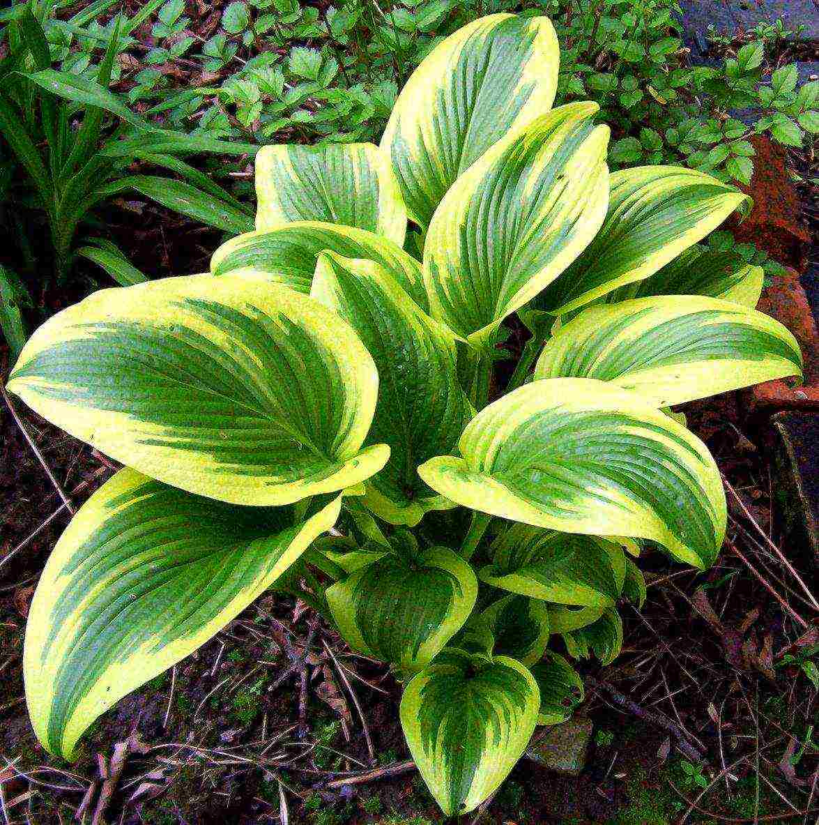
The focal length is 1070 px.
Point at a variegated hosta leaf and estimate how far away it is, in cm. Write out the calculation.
Location: (210, 387)
Edges: (25, 351), (371, 420)
Apparent span = sqrt((371 - 25)^2 + (420 - 351)^2) = 353 px
True span ≈ 20.3 cm
Distance from the camera = focal length * true span / apparent span = 1070 * 20.3 / 353 = 61.5 cm
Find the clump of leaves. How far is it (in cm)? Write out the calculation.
Location: (406, 413)
Edges: (26, 678), (730, 187)
Apparent span = sqrt((730 - 26)^2 + (678 - 187)^2) = 858 px
True span ≈ 55.9 cm
Distance from the camera = focal length * true span / apparent span = 1070 * 55.9 / 858 = 69.7 cm
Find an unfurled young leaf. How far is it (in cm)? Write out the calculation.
Location: (468, 724)
Edges: (444, 814), (486, 658)
Apparent span = sqrt((486 - 444)^2 + (814 - 658)^2) = 162 px
True span ≈ 10.8 cm
Distance from the camera = focal length * true span / apparent span = 1070 * 10.8 / 162 = 71.3 cm
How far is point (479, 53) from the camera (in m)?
0.798
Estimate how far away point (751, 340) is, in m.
0.689
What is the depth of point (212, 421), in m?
0.620
